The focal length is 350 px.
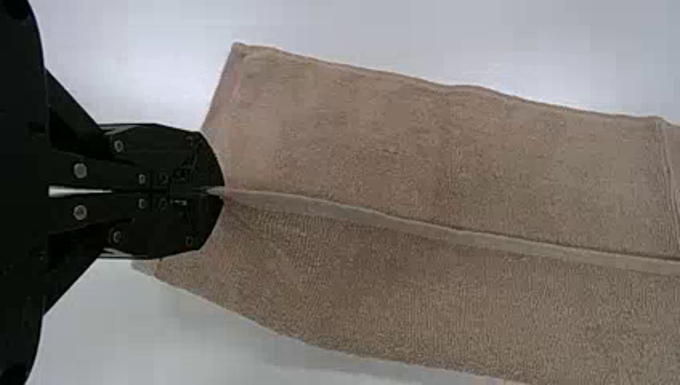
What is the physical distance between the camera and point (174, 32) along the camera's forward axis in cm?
39.5

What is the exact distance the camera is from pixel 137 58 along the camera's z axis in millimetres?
385

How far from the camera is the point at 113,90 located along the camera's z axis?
0.38m
